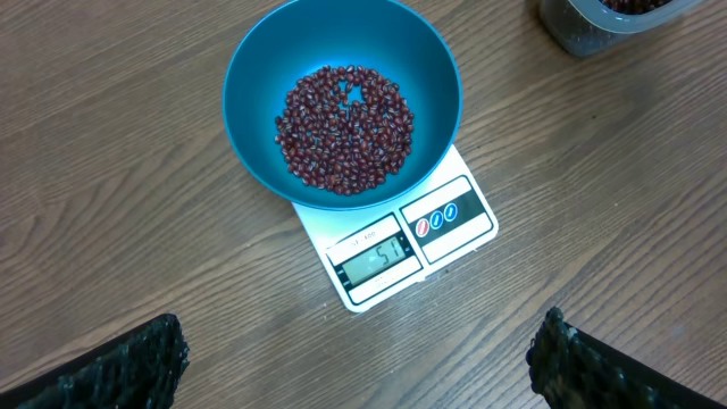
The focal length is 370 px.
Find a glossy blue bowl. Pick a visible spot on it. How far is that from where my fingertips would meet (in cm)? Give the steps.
Where the fingertips would meet: at (361, 336), depth: about 9.5 cm
Glossy blue bowl: at (369, 33), depth: about 30.5 cm
Forward = object depth - fingertip depth = 30.5 - 9.5 = 21.0 cm
Right of the fingertips: about 0.5 cm
Down from the fingertips: about -17.6 cm
Total distance = sqrt(forward^2 + right^2 + down^2) = sqrt(21.0^2 + 0.5^2 + (-17.6)^2) = 27.4 cm
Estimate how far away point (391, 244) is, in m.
0.318
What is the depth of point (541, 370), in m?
0.097
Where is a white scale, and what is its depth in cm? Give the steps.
Position in the image: (387, 243)
Edges: (321, 261), (476, 183)
Size in pixels = sqrt((476 - 321)^2 + (261 - 183)^2) = 174 px
Real size: about 15.2 cm
Distance from the camera = focal length * real size / size in pixels = 370 * 15.2 / 174 = 32.3 cm
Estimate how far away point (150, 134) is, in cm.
35.9
